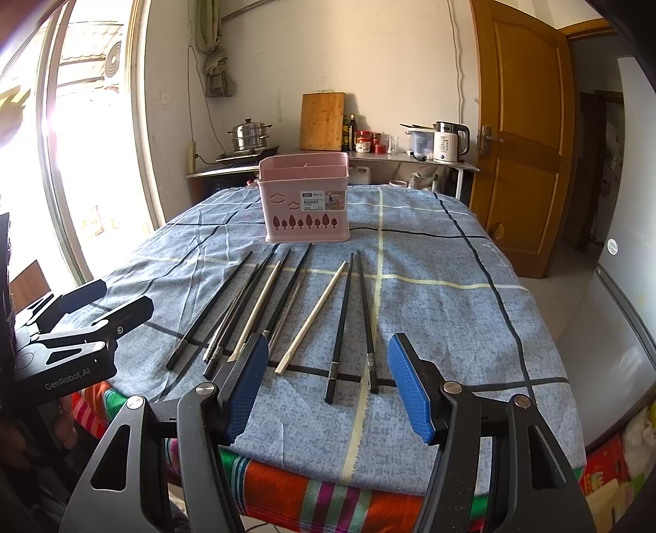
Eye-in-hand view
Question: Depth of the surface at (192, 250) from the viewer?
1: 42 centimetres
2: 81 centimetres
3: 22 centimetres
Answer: 1: 42 centimetres

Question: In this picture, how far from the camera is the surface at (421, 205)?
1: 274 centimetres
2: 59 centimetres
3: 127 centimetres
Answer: 2: 59 centimetres

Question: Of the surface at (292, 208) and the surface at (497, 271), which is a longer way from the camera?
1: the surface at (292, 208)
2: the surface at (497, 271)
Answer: 1: the surface at (292, 208)

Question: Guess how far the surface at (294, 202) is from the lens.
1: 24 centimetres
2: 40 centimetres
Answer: 2: 40 centimetres

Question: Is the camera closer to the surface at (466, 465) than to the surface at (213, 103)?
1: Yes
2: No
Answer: 1: Yes

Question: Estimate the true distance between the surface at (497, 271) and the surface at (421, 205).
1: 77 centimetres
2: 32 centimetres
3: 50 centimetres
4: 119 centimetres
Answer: 2: 32 centimetres

